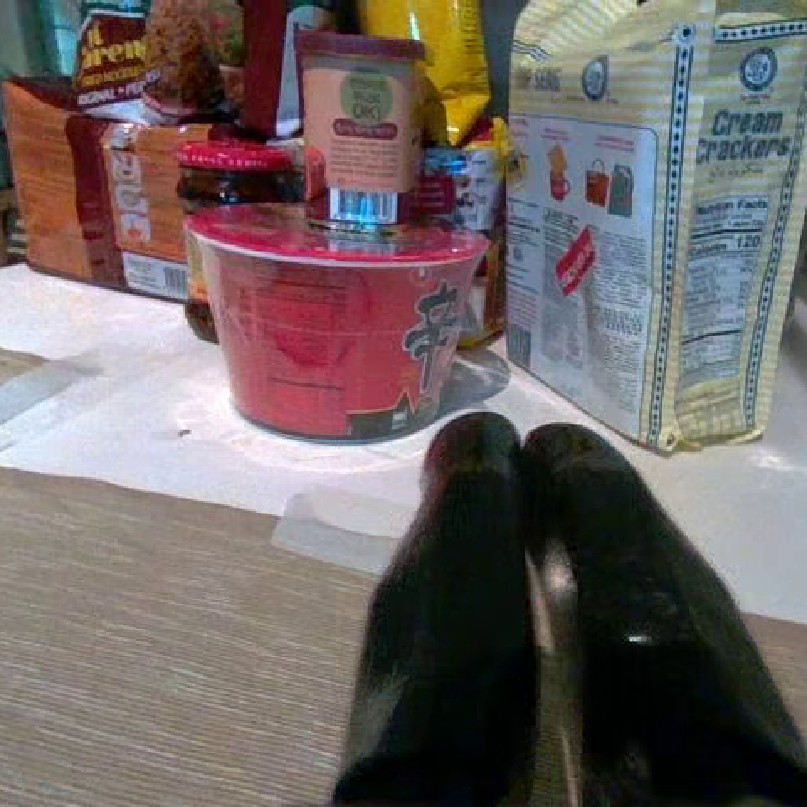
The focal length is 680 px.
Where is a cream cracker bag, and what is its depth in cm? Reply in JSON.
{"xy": [673, 219], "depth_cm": 26.9}
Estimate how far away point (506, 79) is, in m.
0.397
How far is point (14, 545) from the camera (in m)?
0.211
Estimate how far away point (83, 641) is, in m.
0.178
